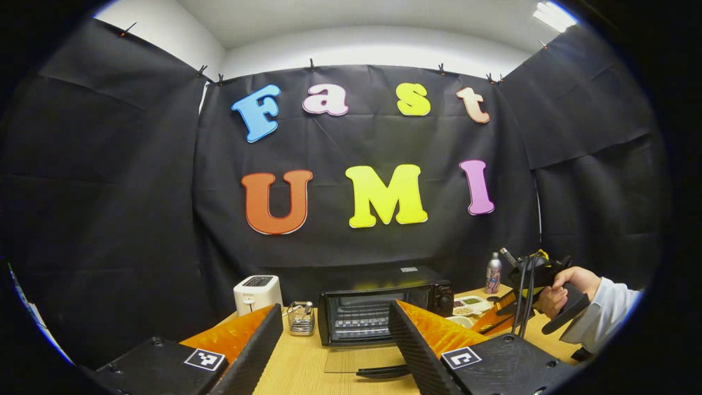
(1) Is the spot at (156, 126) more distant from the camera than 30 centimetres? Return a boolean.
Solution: True
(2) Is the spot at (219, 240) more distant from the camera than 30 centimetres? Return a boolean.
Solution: True
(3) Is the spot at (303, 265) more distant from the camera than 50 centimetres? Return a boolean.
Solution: True
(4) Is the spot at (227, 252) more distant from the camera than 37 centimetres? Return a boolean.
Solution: True
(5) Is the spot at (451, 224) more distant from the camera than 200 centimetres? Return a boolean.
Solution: False
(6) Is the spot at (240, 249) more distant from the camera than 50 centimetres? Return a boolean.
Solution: True
